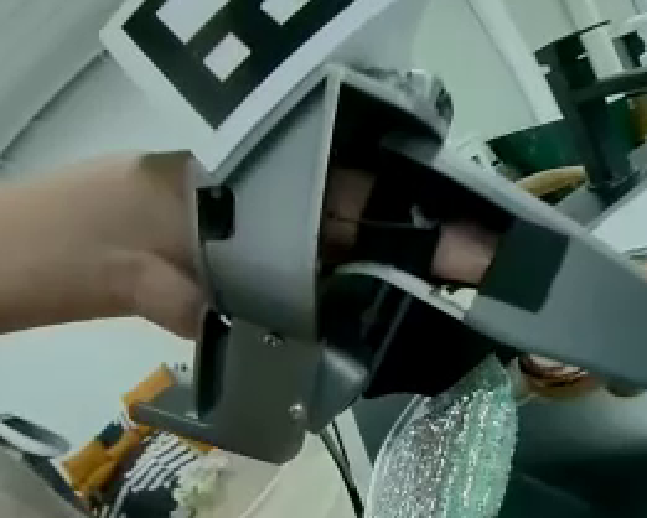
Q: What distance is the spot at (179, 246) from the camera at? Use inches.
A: 5.5 inches from the camera.
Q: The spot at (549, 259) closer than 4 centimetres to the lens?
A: No
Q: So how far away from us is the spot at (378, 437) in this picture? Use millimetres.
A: Estimated at 251 millimetres.
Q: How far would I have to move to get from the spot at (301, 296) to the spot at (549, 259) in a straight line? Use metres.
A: I get 0.068 metres.
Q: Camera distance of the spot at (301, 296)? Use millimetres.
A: 105 millimetres.
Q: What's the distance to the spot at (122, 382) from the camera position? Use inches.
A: Estimated at 114.4 inches.
